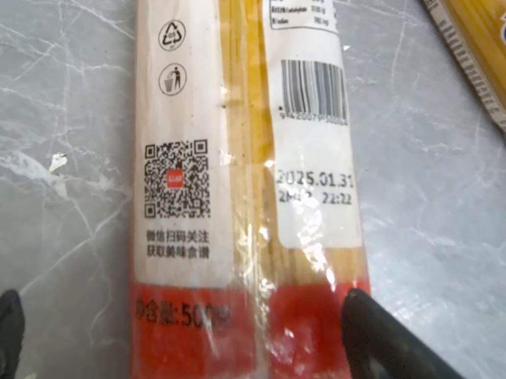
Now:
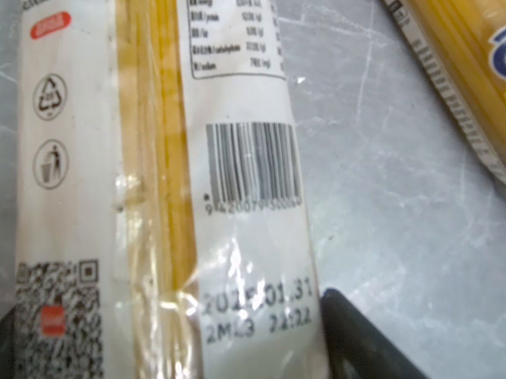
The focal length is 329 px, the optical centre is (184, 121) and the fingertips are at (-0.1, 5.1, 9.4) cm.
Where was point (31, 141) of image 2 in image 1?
[156, 65]
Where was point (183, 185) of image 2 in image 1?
[263, 98]
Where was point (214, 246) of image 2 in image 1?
[286, 139]
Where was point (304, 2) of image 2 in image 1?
out of view
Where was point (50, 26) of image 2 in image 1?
out of view
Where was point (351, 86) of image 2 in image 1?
[387, 55]
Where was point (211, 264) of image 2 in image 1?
[283, 151]
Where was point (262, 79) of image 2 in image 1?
[322, 32]
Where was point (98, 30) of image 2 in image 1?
out of view
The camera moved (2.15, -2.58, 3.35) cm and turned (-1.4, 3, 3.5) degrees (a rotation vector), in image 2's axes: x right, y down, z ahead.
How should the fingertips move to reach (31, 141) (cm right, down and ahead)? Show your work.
Match in image 1: (156, 65)
Lens distortion: small
With the camera's turn undone = (156, 65) rotated by (1.4, -3, -3.5) degrees = (135, 59)
Shift in x = 135 − 31 = 104 px
Pixels from centre = 135 − 184 = -49 px
Depth = (focal length × move right − pixels from centre × move ahead) / shift = (329 × 2.15 − (-49) × 3.35) / 104 = (707.35 − (-164.15)) / 104 = 871.5 / 104 = 8.4 cm
Right of the camera = (x − centre x) × depth / focal length = (31 − 184) × 8.4 / 329 = -3.9 cm
Down from the camera = (y − centre y) × depth / focal length = (141 − 121) × 8.4 / 329 = 0.5 cm
Offset = (right, down, depth) − fingertips = (-3.9, 0.5, 8.4) − (-0.1, 5.1, 9.4) = (-3.8, -4.6, -1.0) cm
Would the fingertips close on that exact spot? no
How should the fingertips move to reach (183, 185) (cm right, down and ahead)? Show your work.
Match in image 1: (263, 98)
Lens distortion: small
With the camera's turn undone = (263, 98) rotated by (1.4, -3, -3.5) degrees = (243, 86)
Shift in y = 86 − 185 = -99 px
Pixels from centre = 86 − 121 = -35 px
Depth = (focal length × move down − pixels from centre × move ahead) / shift = (329 × (-2.58) − (-35) × 3.35) / (-99) = (-848.82 − (-117.25)) / (-99) = -731.57 / (-99) = 7.4 cm
Right of the camera = (x − centre x) × depth / focal length = (183 − 184) × 7.4 / 329 = 0.0 cm
Down from the camera = (y − centre y) × depth / focal length = (185 − 121) × 7.4 / 329 = 1.4 cm
Offset = (right, down, depth) − fingertips = (0.0, 1.4, 7.4) − (-0.1, 5.1, 9.4) = (0.1, -3.7, -2.0) cm
Would the fingertips close on that exact spot? no
